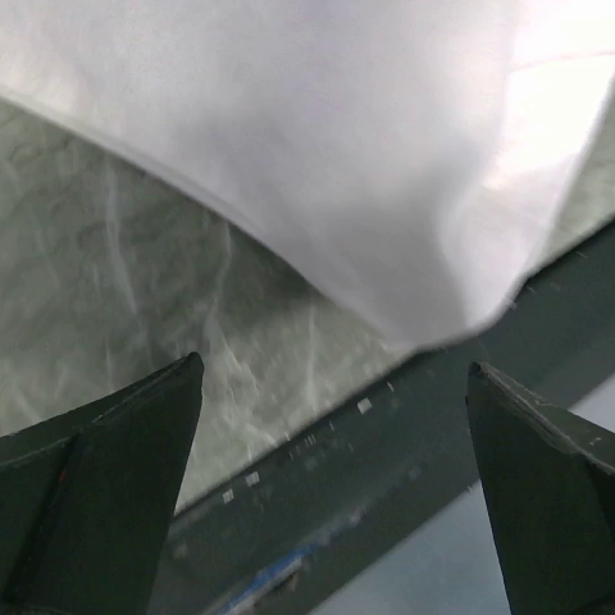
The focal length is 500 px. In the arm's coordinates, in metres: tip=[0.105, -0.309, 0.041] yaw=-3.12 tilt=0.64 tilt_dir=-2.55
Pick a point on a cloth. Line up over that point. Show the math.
Cloth: at (396, 144)
Spot straight below the gripper: (293, 327)
Gap right in the picture ≈ 0.036 m
Gap up in the picture ≈ 0.057 m
Picture right, in the arm's axes = (cos(yaw), sin(yaw)) = (cos(-3.12), sin(-3.12)) = (-1.000, -0.022)
Picture up, in the arm's axes = (-sin(yaw), cos(yaw)) = (0.022, -1.000)
Move = gap right × picture right + gap up × picture up = 0.036 × (-1.000, -0.022) + 0.057 × (0.022, -1.000) = (-0.035, -0.058) m
Goal = tip + move = (0.105, -0.309) + (-0.035, -0.058) = (0.070, -0.367) m
Length of the move = √((-0.035)² + (-0.058)²) = 0.068 m
Lined up before the move (within 0.02 m)? 0.068 ≥ 0.02, so no
